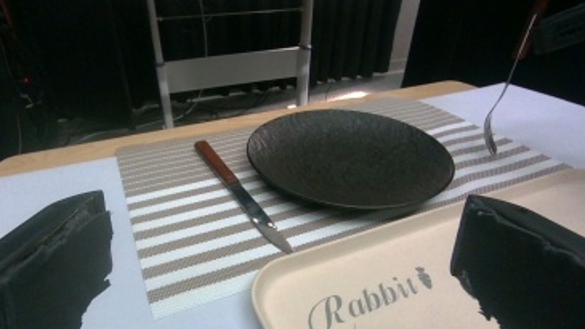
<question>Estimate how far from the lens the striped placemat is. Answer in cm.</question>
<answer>28.3</answer>
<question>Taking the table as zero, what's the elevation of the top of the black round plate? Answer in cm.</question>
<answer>2.3</answer>
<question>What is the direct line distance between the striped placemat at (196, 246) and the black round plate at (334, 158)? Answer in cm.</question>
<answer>18.5</answer>
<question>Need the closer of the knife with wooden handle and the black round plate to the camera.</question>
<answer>knife with wooden handle</answer>
